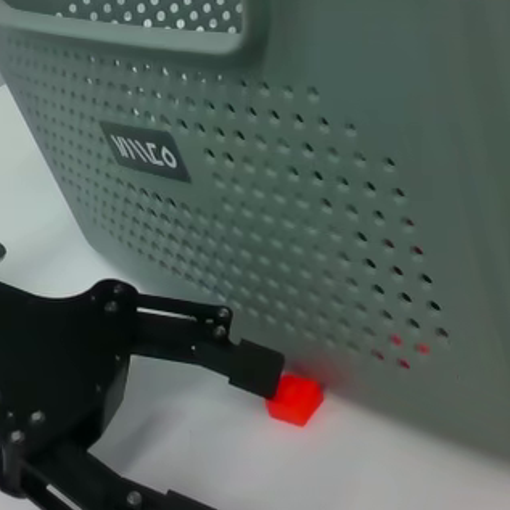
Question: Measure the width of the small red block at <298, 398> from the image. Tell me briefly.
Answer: Close to 1.7 cm.

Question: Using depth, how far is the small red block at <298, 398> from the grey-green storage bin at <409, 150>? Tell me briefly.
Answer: 15.0 cm or so.

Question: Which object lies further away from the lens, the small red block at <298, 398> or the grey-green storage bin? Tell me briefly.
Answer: I think the small red block.

